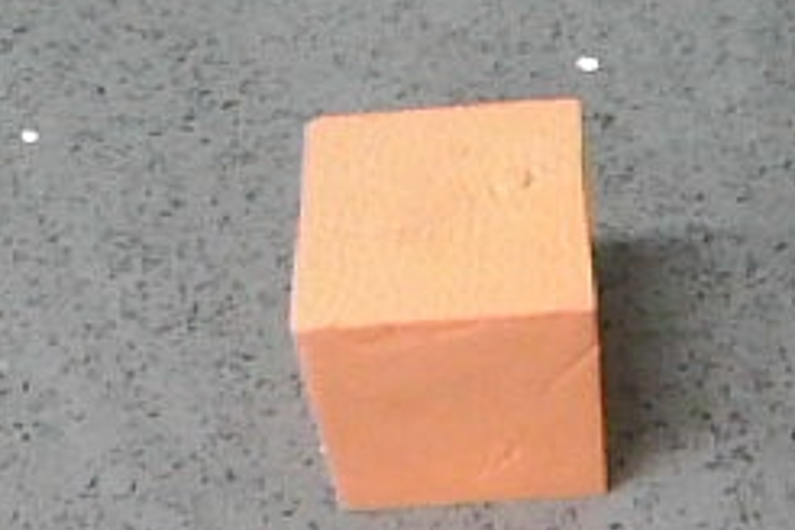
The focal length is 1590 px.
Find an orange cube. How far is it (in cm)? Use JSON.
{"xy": [444, 315], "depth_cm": 30.6}
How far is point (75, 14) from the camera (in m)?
0.468
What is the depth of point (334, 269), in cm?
31.5
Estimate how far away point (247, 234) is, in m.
0.410
